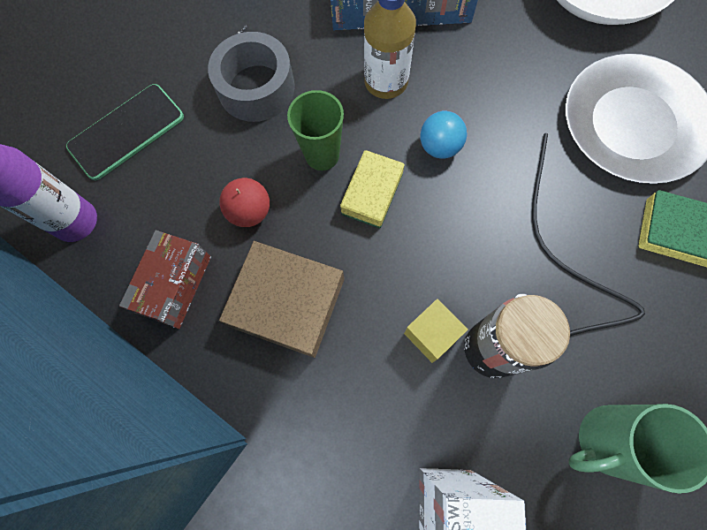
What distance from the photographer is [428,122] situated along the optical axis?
618mm

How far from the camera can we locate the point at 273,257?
22.82 inches

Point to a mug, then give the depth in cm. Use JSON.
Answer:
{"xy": [655, 442], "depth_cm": 53.2}

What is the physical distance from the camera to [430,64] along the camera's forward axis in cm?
70.0

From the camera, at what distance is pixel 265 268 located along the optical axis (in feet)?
1.89

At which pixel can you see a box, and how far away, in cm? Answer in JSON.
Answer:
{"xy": [283, 299], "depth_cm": 56.5}

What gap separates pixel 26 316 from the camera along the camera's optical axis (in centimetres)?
40.9

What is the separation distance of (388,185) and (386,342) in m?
0.20

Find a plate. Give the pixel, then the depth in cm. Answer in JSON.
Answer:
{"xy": [639, 117], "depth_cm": 66.3}

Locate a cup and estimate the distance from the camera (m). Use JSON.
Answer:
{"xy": [317, 122], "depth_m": 0.629}

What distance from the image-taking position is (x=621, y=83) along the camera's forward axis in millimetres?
677

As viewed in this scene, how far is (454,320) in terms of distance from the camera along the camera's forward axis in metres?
0.55

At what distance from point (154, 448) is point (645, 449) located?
0.51 metres

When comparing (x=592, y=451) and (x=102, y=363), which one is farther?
(x=592, y=451)

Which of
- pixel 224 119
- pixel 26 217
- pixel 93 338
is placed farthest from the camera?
pixel 224 119

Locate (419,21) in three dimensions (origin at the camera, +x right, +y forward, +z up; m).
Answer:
(0.096, 0.712, 0.354)

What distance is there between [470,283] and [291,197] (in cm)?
25.7

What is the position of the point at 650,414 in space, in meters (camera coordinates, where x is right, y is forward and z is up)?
(0.314, 0.515, -0.158)

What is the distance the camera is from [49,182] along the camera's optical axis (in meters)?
0.55

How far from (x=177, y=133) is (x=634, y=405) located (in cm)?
64.6

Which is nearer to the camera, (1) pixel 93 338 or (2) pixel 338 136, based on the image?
(1) pixel 93 338
